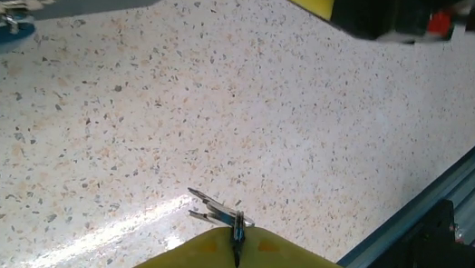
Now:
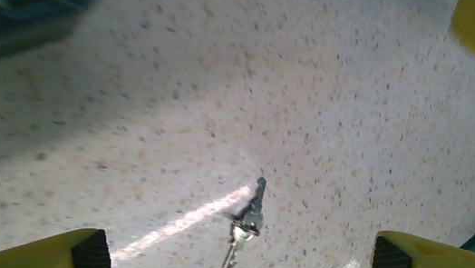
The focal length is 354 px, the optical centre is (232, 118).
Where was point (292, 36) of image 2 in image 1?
[288, 32]
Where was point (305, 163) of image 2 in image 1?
[291, 130]
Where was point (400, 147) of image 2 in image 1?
[352, 130]
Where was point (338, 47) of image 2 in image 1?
[316, 47]
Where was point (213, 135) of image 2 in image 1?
[233, 95]
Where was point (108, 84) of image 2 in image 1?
[169, 42]
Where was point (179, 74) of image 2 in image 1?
[215, 44]
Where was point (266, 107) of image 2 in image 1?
[268, 81]
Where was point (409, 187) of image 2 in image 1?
[357, 163]
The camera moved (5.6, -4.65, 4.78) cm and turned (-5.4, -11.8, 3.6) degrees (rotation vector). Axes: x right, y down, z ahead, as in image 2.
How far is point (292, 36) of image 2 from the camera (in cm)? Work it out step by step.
Same point in image 1: (288, 32)
Lens distortion: small
Without the rotation = (288, 32) rotated by (5.4, 11.8, -3.6) degrees = (362, -16)
Shift in x = 362 - 292 = 70 px
Pixels from centre = 362 - 232 = 130 px
Depth = (focal length * move right - pixels from centre * move ahead) / shift = (354 * 5.6 - 130 * 4.78) / 70 = (1982.4 - 621.4) / 70 = 1361 / 70 = 19.4 cm
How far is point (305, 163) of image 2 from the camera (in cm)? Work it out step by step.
Same point in image 1: (291, 130)
Lens distortion: small
Without the rotation = (291, 130) rotated by (5.4, 11.8, -3.6) degrees = (370, 90)
Shift in y = 90 - 163 = -73 px
Pixels from centre = 90 - 118 = -28 px
Depth = (focal length * move down - pixels from centre * move ahead) / shift = (354 * (-4.65) - (-28) * 4.78) / (-73) = (-1646.1 - (-133.84)) / (-73) = -1512.26 / (-73) = 20.7 cm
